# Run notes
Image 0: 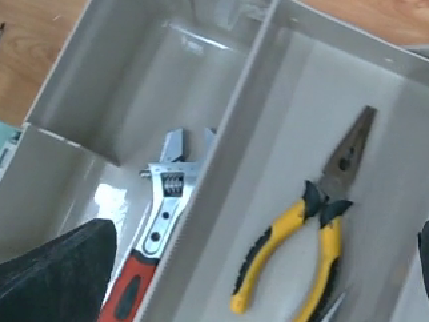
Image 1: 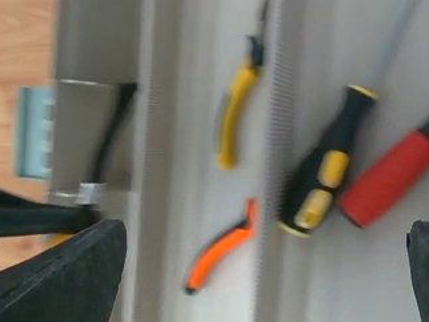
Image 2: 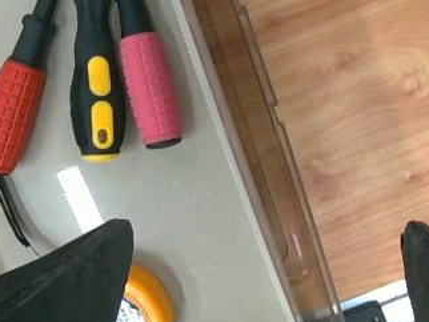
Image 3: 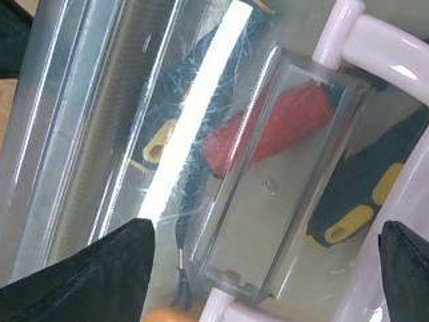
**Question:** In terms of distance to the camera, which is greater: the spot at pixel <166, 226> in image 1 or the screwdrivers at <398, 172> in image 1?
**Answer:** The spot at pixel <166, 226> in image 1.

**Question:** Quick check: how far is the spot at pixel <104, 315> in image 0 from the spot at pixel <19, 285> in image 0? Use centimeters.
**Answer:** 37 centimeters.

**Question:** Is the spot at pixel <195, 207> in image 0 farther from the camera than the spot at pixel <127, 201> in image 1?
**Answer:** Nope.

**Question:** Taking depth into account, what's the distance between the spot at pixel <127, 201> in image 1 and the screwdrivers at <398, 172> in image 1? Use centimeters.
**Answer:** 36 centimeters.

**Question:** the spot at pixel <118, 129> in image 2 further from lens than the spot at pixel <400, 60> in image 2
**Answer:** Nope.

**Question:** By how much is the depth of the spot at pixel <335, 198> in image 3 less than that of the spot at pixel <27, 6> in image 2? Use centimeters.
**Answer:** 11 centimeters.

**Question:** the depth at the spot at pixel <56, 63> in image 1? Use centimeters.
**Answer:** 48 centimeters.

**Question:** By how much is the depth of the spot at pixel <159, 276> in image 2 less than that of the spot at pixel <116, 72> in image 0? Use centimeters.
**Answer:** 19 centimeters.

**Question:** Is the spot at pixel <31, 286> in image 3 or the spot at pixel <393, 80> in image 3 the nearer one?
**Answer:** The spot at pixel <31, 286> in image 3.

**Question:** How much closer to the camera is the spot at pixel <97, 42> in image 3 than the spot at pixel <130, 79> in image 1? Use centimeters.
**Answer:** 38 centimeters.

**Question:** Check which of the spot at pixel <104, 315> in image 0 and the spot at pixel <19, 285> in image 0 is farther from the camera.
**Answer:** The spot at pixel <104, 315> in image 0.

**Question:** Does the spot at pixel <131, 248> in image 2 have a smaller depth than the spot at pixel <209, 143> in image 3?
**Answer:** Yep.

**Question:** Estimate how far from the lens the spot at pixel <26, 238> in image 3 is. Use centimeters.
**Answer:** 20 centimeters.

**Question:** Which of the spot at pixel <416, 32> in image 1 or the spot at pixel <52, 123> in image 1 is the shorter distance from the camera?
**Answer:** The spot at pixel <416, 32> in image 1.

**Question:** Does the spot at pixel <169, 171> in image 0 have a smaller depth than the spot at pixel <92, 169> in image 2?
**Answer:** Nope.

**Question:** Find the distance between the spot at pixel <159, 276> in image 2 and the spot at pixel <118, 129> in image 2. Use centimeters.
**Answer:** 8 centimeters.

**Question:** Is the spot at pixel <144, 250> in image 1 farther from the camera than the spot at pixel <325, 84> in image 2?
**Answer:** Nope.

